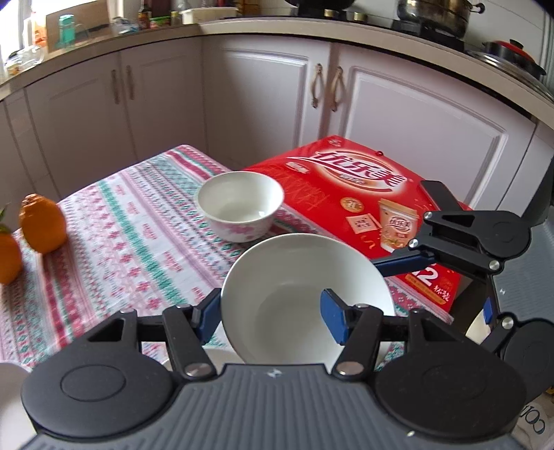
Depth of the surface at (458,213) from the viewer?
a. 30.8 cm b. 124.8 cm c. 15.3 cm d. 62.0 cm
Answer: c
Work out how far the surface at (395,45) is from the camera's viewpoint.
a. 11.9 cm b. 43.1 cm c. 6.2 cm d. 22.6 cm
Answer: b
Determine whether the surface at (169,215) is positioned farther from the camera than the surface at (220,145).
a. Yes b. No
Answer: b
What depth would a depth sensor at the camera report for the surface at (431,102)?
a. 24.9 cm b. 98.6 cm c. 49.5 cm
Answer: c
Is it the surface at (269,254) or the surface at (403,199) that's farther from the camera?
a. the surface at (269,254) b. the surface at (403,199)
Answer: b
